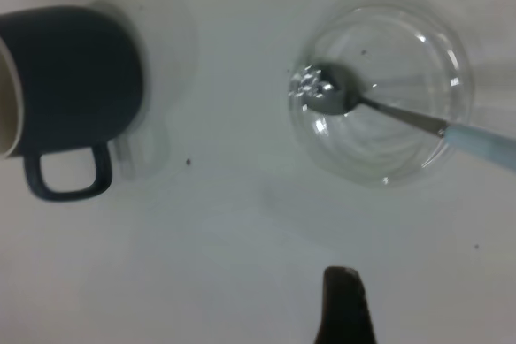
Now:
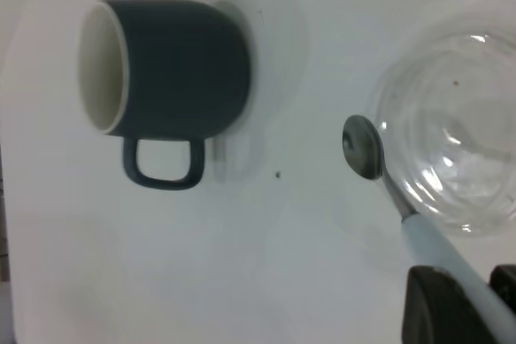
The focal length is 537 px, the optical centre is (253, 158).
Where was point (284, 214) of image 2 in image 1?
[202, 199]
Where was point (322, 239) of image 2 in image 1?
[243, 214]
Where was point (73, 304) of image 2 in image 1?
out of view
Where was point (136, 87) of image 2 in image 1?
[31, 102]
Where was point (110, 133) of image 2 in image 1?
[9, 155]
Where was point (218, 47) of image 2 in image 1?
[105, 49]
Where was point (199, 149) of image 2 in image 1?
[103, 152]
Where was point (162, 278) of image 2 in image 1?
[87, 287]
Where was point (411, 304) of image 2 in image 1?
on the gripper
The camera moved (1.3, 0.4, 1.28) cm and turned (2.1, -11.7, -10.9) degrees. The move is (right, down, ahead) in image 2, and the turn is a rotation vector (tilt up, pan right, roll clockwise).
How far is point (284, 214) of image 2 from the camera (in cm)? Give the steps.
Same point in image 1: (202, 199)
Lens distortion: small
With the camera's turn undone = (202, 199) rotated by (-2.1, 11.7, 10.9) degrees = (303, 219)
Shift in x = 303 - 284 = 19 px
Pixels from centre = 303 - 253 = 50 px
Depth = (focal length × move right - pixels from centre × move ahead) / shift = (537 × 1.3 - 50 × 1.28) / 19 = (698.1 - 64) / 19 = 634.1 / 19 = 33.4 cm
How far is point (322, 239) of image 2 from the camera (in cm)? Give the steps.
Same point in image 1: (243, 214)
Lens distortion: small
With the camera's turn undone = (243, 214) rotated by (-2.1, 11.7, 10.9) degrees = (341, 243)
Shift in x = 341 - 322 = 19 px
Pixels from centre = 341 - 253 = 88 px
Depth = (focal length × move right - pixels from centre × move ahead) / shift = (537 × 1.3 - 88 × 1.28) / 19 = (698.1 - 112.64) / 19 = 585.46 / 19 = 30.8 cm
